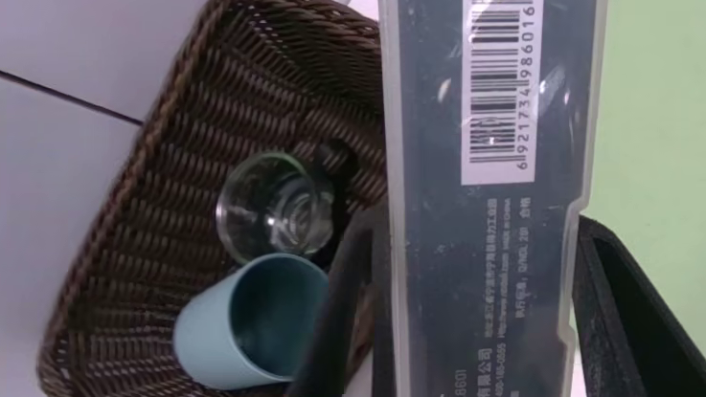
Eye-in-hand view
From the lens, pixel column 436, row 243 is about 5.2 inches away.
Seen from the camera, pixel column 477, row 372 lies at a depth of 5.6 inches.
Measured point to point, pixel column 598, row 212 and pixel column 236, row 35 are 9.8 inches apart.
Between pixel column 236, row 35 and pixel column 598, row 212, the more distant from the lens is pixel column 236, row 35.
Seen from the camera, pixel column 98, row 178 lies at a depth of 16.1 inches.
